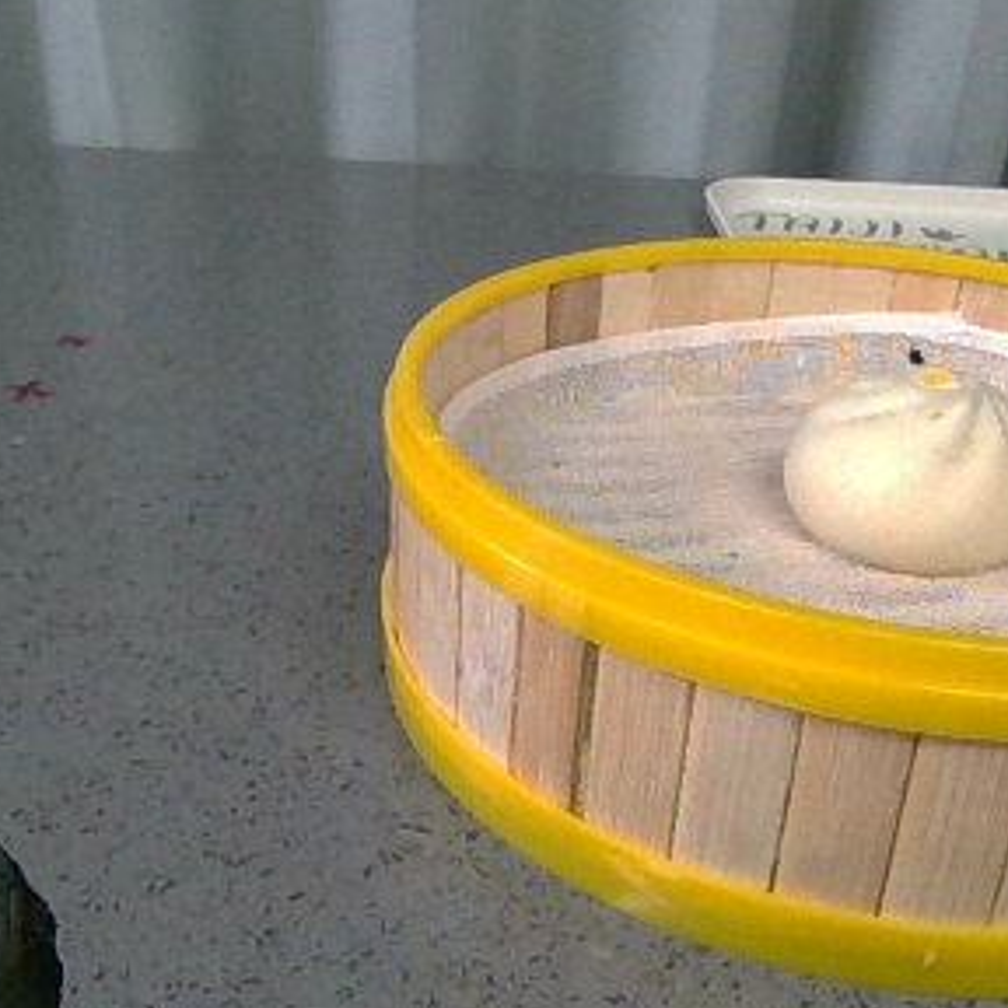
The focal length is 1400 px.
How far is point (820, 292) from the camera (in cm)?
38.6
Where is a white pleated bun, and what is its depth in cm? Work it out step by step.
Position in the image: (918, 474)
Endpoints: (871, 564), (980, 380)
Size in pixels = √((980 − 871)² + (564 − 380)²) = 214 px
Physical size ≈ 4.5 cm
Depth = focal length × physical size / size in pixels = 1400 × 4.5 / 214 = 29.4 cm
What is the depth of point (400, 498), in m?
0.27
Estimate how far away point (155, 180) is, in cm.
68.3
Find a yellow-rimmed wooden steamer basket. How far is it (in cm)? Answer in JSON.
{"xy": [925, 817], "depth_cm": 21.6}
